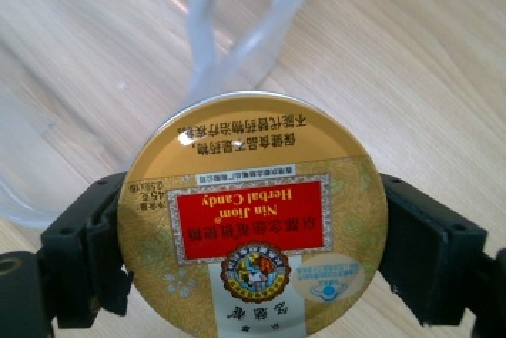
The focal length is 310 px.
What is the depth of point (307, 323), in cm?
7.9
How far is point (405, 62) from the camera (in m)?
0.229
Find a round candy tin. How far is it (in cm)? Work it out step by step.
Position in the image: (253, 214)
Endpoints: (119, 214), (385, 214)
Apparent span = 385 - 119 = 266 px
True span ~ 6.5 cm
Depth = focal length * true span / apparent span = 310 * 6.5 / 266 = 7.6 cm
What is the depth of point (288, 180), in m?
0.073
